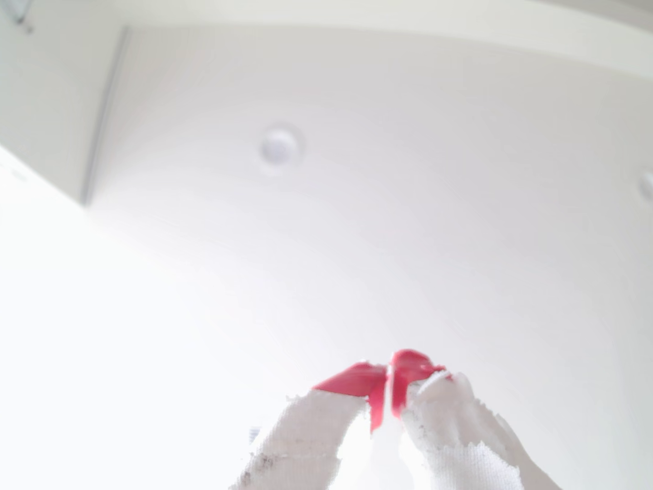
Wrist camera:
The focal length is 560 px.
> Roughly how far is pixel 370,233 from pixel 567,266 in the actual scene?
[A] 18.6 cm
[B] 34.0 cm
[B]
> Roughly how far is pixel 56,439 from pixel 389,129 in the actual scene?
[A] 79.0 cm
[B] 45.0 cm
[C] 138.6 cm
[A]
> Roughly how far is pixel 140,100 from pixel 648,285 in the actual scene?
[A] 1017.6 cm
[B] 213.0 cm
[C] 465.6 cm
[D] 97.5 cm
[D]
> I want to know how far pixel 370,233 is from the camera.
[A] 87.9 cm
[B] 184.0 cm
[C] 42.0 cm
[A]
> Depth reading at pixel 56,439?
[A] 81.3 cm
[B] 162.2 cm
[A]
> What's the camera's distance to pixel 140,100?
[A] 91.3 cm
[B] 428.4 cm
[C] 42.2 cm
[D] 197.8 cm
[A]
> Tell me how far into the scene pixel 648,285 sits, measured from the camera.
[A] 86.9 cm
[B] 215.4 cm
[C] 136.8 cm
[A]
> Distance of pixel 389,129 from the lens?
[A] 22.1 cm
[B] 44.9 cm
[C] 91.2 cm
[D] 10.9 cm
[C]
